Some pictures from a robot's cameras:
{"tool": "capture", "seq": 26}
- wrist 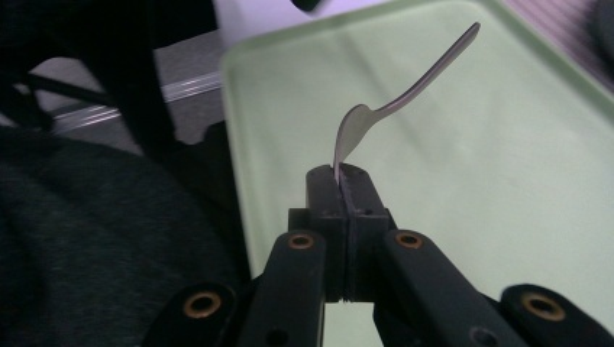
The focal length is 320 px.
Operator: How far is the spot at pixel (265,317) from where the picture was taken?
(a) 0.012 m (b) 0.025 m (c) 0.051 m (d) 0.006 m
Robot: (c) 0.051 m
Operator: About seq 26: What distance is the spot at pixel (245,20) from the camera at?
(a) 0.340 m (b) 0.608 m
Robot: (a) 0.340 m
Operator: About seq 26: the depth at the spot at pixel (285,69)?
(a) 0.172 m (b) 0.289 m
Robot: (b) 0.289 m
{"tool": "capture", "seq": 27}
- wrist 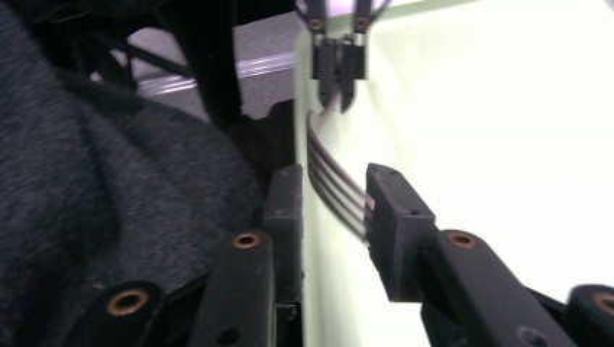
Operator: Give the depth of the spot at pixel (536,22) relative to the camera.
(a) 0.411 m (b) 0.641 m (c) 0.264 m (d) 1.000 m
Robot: (c) 0.264 m
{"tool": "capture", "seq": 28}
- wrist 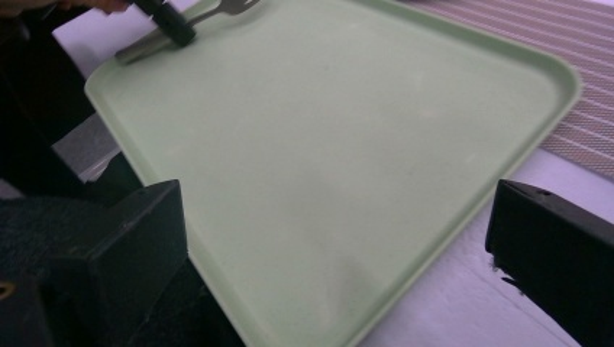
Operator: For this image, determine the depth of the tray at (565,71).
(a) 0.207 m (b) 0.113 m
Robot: (a) 0.207 m
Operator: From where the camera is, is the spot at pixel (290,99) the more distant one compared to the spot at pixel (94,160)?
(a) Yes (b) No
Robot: (b) No
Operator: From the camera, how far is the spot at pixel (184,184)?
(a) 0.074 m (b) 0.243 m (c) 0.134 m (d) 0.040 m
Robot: (b) 0.243 m
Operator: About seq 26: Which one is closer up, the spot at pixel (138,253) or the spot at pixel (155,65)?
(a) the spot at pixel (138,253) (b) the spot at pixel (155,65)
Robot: (a) the spot at pixel (138,253)
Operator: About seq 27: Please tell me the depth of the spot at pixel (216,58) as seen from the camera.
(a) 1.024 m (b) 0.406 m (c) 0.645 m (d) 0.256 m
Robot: (b) 0.406 m
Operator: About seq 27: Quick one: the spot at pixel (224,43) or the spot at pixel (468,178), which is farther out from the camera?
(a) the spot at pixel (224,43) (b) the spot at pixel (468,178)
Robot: (a) the spot at pixel (224,43)
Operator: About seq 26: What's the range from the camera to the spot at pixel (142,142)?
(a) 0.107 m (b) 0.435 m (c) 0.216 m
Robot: (b) 0.435 m
